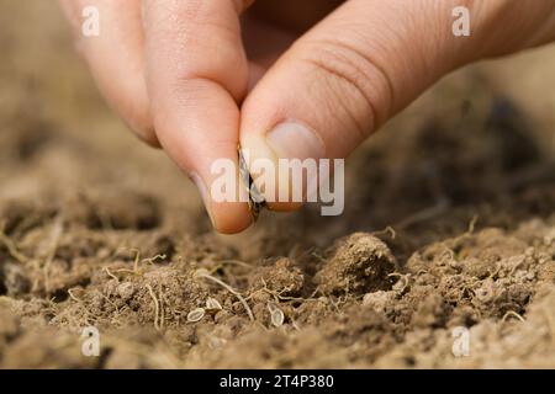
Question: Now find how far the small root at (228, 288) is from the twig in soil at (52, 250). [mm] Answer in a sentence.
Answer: The estimated distance from the small root at (228, 288) to the twig in soil at (52, 250) is 48 mm.

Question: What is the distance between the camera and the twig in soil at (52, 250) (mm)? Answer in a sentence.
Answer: Looking through the camera, the twig in soil at (52, 250) is about 236 mm away.

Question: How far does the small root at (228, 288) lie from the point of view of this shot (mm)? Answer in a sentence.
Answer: In camera coordinates, the small root at (228, 288) has a depth of 208 mm.

